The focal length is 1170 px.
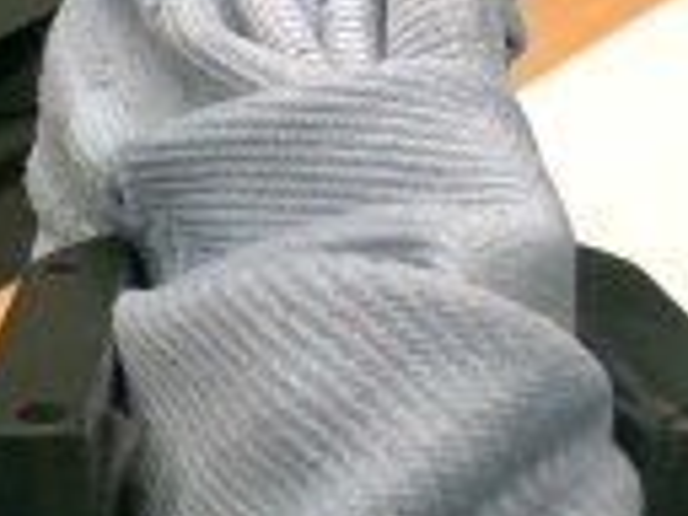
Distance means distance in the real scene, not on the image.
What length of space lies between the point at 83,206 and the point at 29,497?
0.149 ft

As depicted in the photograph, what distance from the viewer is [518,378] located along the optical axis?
0.08m

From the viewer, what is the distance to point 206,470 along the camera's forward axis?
0.08 m

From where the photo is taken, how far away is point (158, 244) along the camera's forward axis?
105 mm

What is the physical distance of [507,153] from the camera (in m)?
0.10

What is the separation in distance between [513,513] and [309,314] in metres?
0.02

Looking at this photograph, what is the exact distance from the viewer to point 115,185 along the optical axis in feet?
0.36

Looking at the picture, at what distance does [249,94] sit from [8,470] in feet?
0.14

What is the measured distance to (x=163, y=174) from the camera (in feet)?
0.33

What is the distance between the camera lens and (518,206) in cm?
9.5

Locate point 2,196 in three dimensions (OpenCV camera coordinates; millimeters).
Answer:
(-562, -100, 1895)

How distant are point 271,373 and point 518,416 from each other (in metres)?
0.02

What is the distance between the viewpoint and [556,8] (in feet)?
2.16

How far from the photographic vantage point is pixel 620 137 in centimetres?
51.6

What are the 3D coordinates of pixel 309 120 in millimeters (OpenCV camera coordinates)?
(-3, -11, 96)

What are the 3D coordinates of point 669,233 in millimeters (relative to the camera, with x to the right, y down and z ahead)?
(123, -8, 460)
